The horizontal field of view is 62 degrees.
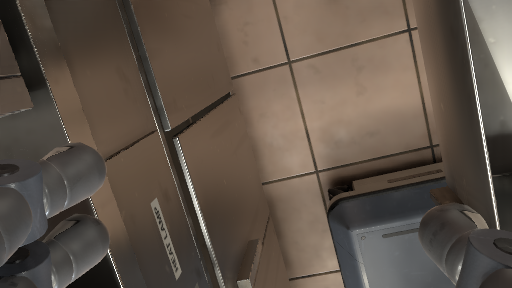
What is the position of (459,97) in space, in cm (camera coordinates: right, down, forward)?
(18.6, -4.3, 38.9)

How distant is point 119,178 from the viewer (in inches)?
17.04

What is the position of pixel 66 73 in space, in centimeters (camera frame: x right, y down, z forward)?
(-16.2, -6.0, 36.4)

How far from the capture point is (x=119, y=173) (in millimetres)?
435

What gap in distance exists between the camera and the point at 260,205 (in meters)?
1.050

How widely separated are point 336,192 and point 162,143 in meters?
0.714

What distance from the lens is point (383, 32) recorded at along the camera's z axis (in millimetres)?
1152

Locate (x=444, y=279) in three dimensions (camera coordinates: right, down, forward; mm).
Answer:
(455, 327, 1025)

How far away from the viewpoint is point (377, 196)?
41.90 inches

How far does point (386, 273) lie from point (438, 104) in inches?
27.06

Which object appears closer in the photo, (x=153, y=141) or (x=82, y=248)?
(x=82, y=248)

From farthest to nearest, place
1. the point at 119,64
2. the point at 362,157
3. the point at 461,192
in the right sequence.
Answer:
the point at 362,157, the point at 119,64, the point at 461,192

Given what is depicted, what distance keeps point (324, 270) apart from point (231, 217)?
0.679 meters

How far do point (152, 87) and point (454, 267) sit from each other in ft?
1.732

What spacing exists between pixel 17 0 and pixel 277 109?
94.7 centimetres

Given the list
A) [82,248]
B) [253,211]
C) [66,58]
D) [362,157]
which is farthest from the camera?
[362,157]

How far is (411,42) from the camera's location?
3.776 ft

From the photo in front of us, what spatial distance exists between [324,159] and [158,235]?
833mm

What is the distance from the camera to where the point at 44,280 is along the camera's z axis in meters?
0.106

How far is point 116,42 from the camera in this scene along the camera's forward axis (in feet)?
1.709

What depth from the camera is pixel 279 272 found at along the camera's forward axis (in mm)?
1086

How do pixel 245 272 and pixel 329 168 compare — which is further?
pixel 329 168

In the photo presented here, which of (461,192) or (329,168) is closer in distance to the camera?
(461,192)
